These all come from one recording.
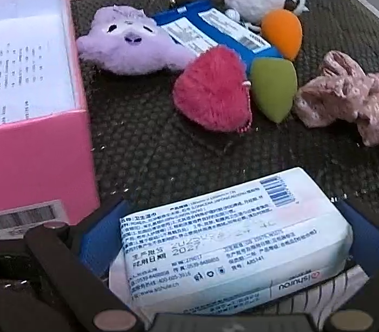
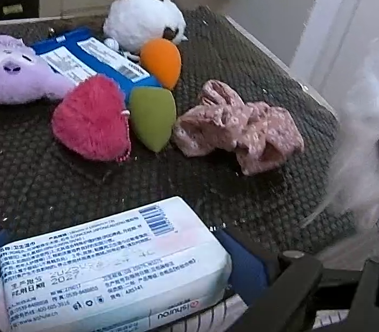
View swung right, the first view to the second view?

yes

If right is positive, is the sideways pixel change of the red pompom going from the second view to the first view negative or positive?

positive

